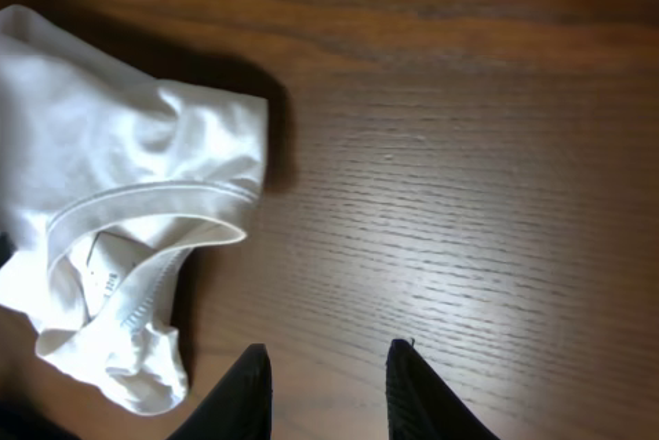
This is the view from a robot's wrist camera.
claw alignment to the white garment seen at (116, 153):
Left by 4.0 in, up by 0.3 in
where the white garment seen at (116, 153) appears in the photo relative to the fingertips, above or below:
Above
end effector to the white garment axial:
5.4 in
